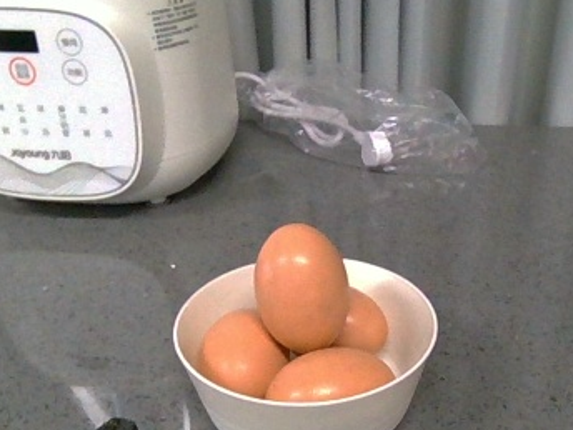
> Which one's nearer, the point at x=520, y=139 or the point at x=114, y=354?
The point at x=114, y=354.
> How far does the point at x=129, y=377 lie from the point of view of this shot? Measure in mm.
About 343 millimeters.
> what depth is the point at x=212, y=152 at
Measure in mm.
About 553 millimeters.
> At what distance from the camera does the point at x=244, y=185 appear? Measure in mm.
About 578 millimeters.
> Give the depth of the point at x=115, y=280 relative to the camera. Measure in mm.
About 435 millimeters.
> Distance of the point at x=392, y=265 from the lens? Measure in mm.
About 438 millimeters.
